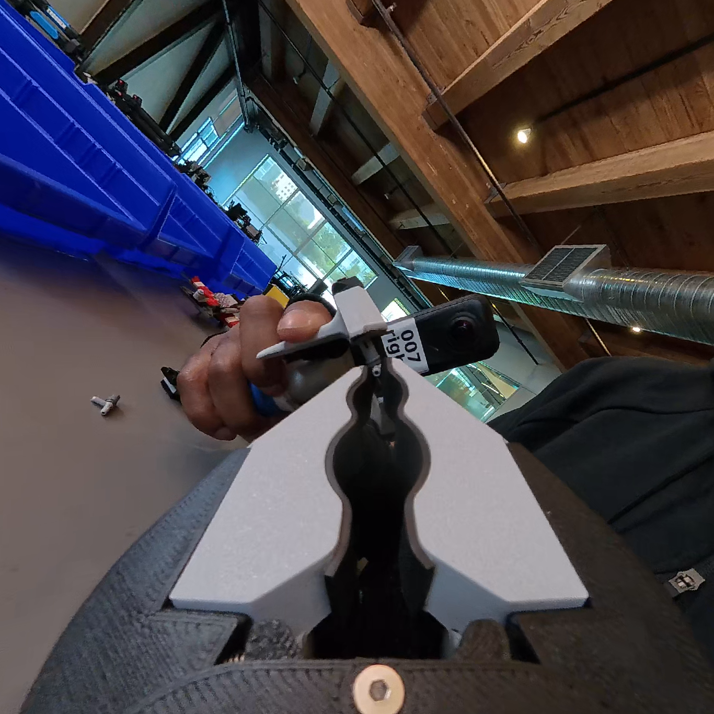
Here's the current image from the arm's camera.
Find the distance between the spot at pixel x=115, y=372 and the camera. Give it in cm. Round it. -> 28cm.
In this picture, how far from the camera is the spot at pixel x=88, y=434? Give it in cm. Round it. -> 21cm.
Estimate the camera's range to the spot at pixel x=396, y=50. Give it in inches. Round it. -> 187in.
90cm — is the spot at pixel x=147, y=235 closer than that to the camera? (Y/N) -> Y.
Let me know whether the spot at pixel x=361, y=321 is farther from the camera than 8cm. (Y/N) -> Y.
